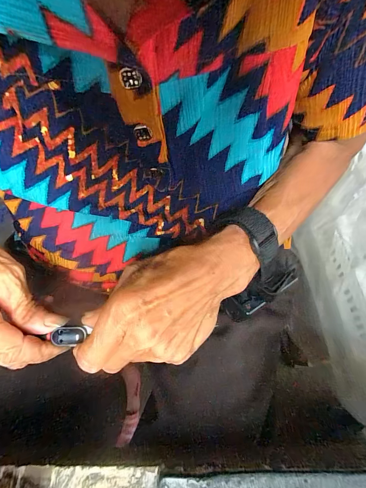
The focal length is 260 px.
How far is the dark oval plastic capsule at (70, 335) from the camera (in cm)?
18.2
